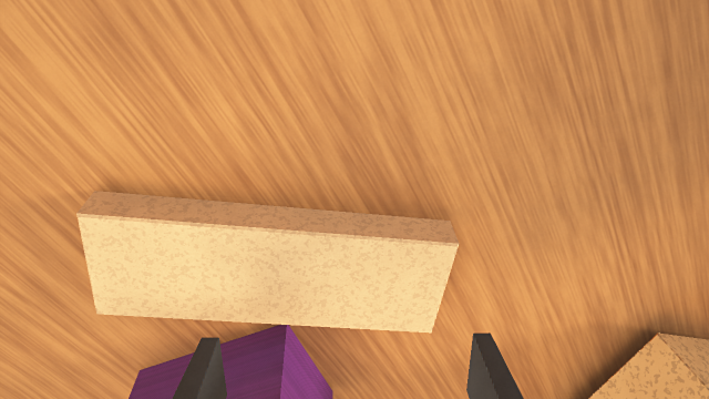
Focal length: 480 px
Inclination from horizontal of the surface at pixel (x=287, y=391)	90°
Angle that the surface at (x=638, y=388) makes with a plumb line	12°
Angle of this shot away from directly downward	32°
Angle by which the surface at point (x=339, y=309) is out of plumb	90°
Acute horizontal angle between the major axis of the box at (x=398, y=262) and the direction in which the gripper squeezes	8°
